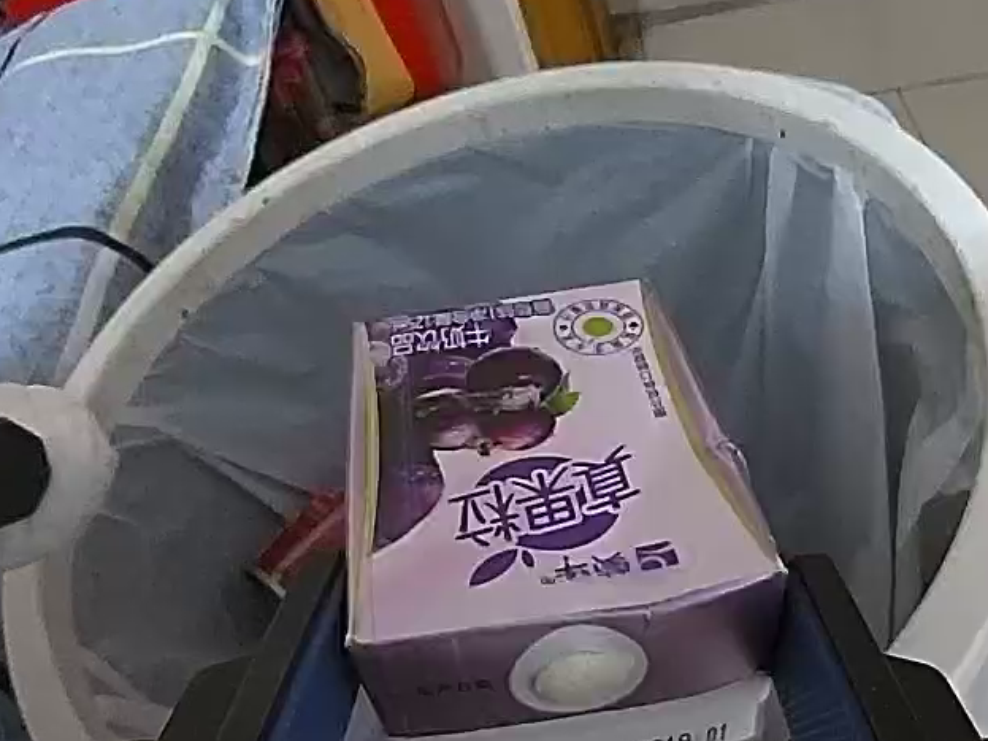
For a two-finger grasp, how wide is the purple box? (Unit: centimetres) Roughly is fine. Looks like 5 cm.
For this photo, is the white trash bin or the purple box closer to the camera? Going with the purple box.
